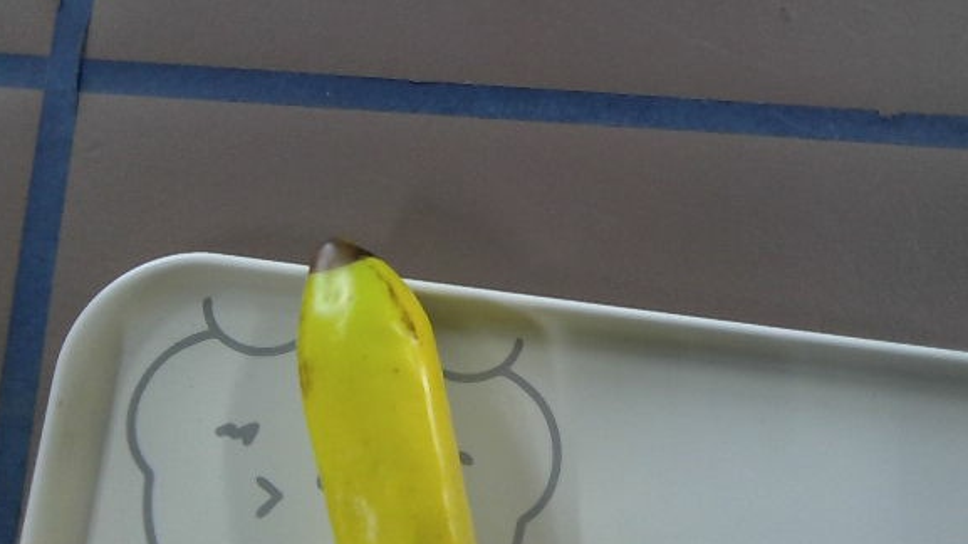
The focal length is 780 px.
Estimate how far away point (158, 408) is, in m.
0.204
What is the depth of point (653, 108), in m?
0.224
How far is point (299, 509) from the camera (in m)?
0.202
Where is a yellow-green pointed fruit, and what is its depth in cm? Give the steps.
Position in the image: (373, 390)
Edges: (313, 447), (450, 419)
Apparent size = sqrt((450 - 313)**2 + (447 - 419)**2) = 140 px
Physical size ~ 3.1 cm
Distance = focal length * physical size / apparent size = 780 * 3.1 / 140 = 17.3 cm
